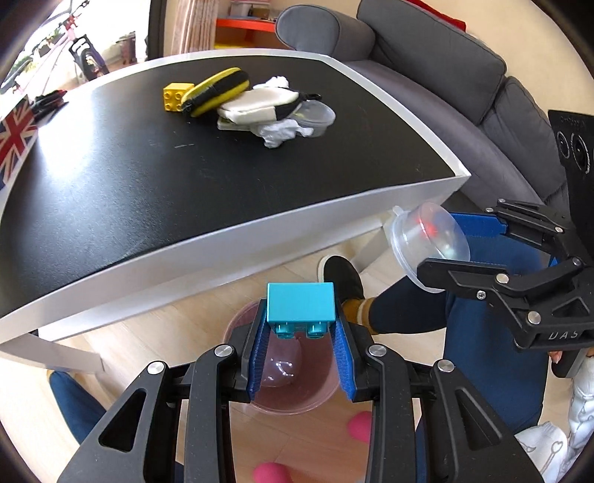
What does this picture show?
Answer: It shows a gripper holding a teal toy brick over a pink bin beside a black-topped table, with a second gripper holding a clear plastic cup.
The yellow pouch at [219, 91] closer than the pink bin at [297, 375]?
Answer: yes
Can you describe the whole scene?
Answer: A black gripper with blue pads holds a teal toy brick above a pink bin on a light wooden floor, while another black gripper at the right holds a clear plastic cup. Behind them is a table with a black top and white edge, with a yellow brick and a small pile of items on it. A grey sofa stands in the background, and a person's legs can be seen below the table.
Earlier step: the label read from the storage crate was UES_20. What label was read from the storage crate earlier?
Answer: UES_20
